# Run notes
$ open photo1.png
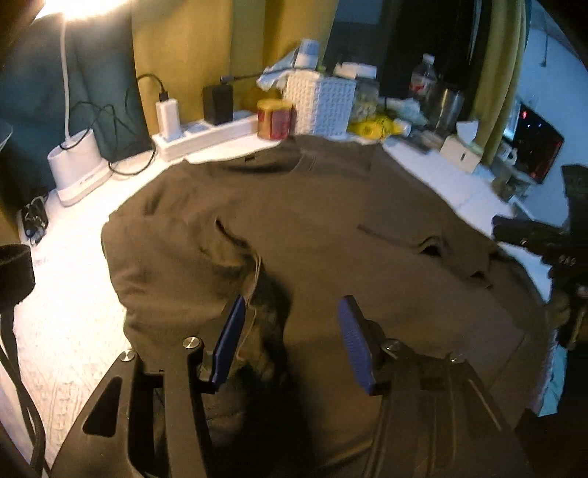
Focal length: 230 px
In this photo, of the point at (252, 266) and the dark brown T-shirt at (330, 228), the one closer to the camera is the point at (252, 266).
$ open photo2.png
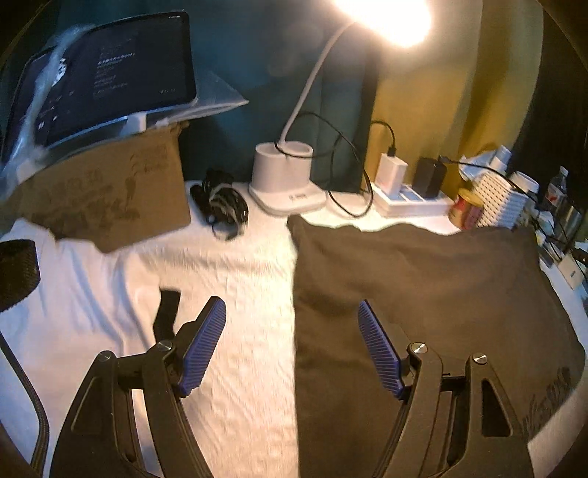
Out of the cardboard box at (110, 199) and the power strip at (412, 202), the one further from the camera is the power strip.
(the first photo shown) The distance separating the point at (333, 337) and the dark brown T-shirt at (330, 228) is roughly 10.6 centimetres.
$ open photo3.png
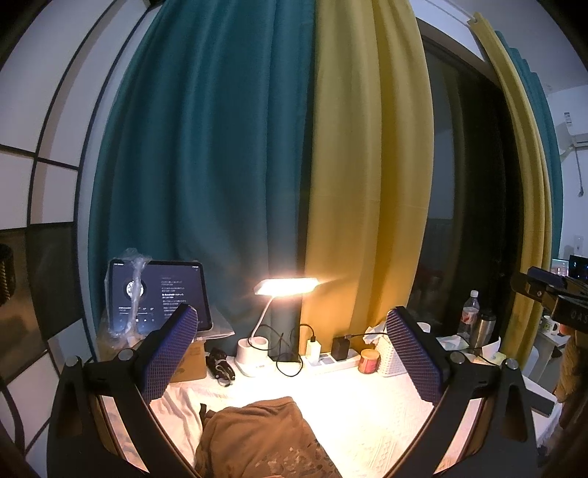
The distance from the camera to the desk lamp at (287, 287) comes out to 45.4 centimetres.
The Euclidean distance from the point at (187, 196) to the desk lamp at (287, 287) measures 31.6 centimetres.
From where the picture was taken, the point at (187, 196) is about 49.5 centimetres away.
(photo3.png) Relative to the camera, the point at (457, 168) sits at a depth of 91.8 centimetres.
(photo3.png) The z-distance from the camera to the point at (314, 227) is 55.7 centimetres.
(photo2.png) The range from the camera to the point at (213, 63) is 20.8 centimetres.
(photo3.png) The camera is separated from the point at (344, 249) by 56.2 centimetres.
